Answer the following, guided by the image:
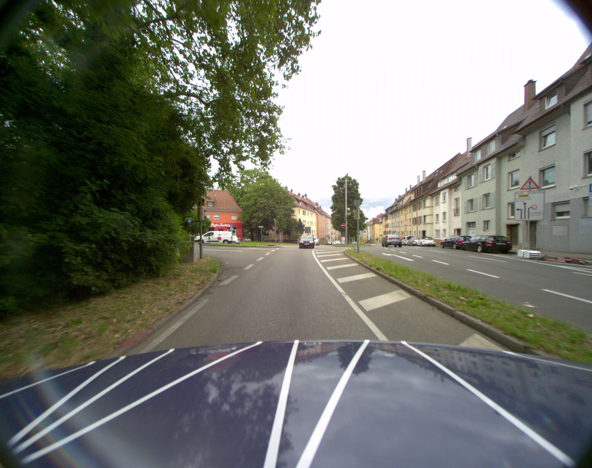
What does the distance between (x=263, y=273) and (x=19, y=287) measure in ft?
21.0

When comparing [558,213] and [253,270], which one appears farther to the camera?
[558,213]

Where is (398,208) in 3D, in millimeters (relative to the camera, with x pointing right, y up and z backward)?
(29159, 8022, -59551)

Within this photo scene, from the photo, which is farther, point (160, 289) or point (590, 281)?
point (590, 281)

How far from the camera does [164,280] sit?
6944 mm

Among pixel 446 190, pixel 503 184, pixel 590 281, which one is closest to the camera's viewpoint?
pixel 590 281

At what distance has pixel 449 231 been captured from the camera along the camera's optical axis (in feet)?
101

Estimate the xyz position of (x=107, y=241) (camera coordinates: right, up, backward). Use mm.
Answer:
(-3973, -118, -4348)

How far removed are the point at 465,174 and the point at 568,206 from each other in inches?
532

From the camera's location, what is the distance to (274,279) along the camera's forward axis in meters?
7.77

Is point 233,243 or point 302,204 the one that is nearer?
point 233,243

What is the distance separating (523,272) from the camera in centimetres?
867

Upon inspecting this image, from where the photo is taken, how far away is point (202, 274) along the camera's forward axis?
7936 millimetres

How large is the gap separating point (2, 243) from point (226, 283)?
506cm

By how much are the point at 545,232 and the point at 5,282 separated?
1050 inches

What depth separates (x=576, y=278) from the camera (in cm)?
752

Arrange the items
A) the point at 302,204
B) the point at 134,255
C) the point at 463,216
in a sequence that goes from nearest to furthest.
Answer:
1. the point at 134,255
2. the point at 463,216
3. the point at 302,204

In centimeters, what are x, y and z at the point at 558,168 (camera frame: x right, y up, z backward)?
(1849, 477, -1472)

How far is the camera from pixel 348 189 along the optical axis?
33.9 metres

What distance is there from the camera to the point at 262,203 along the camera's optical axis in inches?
1586

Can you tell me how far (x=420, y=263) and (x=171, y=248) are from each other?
12455 millimetres

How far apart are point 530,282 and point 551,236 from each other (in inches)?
546

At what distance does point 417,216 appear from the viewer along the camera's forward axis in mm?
43864
